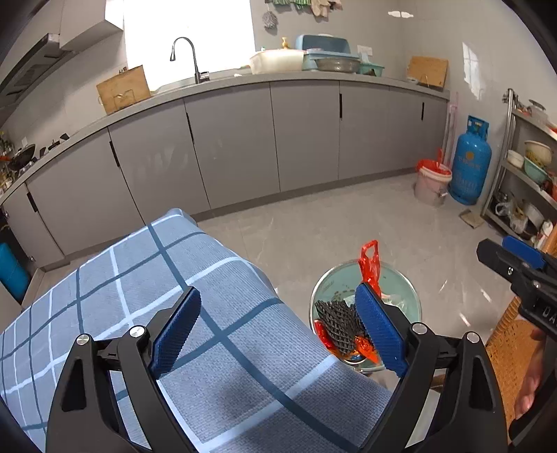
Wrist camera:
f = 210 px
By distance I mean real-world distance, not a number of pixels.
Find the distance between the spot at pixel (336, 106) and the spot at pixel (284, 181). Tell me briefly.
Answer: About 54.4 cm, straight-line.
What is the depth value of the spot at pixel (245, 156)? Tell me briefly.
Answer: It's 109.3 cm away.
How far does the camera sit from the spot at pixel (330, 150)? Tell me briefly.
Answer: Somewhere near 121.6 cm.
